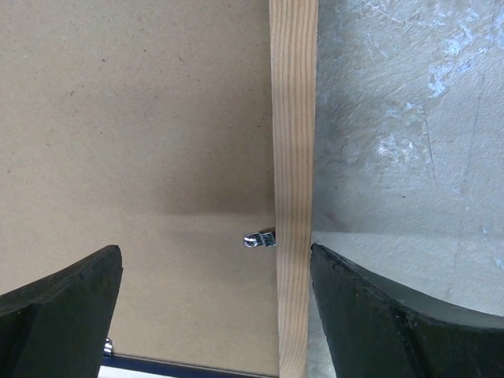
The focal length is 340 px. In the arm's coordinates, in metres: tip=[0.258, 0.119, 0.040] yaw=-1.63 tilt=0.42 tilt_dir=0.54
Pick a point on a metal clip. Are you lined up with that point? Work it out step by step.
Metal clip: at (263, 238)
Spot straight below the gripper: (228, 222)
Offset right in the picture ≈ 0.018 m
Offset up in the picture ≈ -0.005 m
Picture right, in the arm's axes = (cos(yaw), sin(yaw)) = (cos(-1.63), sin(-1.63)) = (-0.059, -0.998)
Picture up, in the arm's axes = (-sin(yaw), cos(yaw)) = (0.998, -0.059)
Move = offset right * picture right + offset up * picture up = 0.018 * (-0.059, -0.998) + (-0.005) * (0.998, -0.059) = (-0.006, -0.018) m
New position = tip + move = (0.258, 0.119) + (-0.006, -0.018) = (0.252, 0.101) m
Length of the move = sqrt((-0.006)^2 + (-0.018)^2) = 0.019 m
Lined up (within 0.02 m)? 0.019 < 0.02, so yes
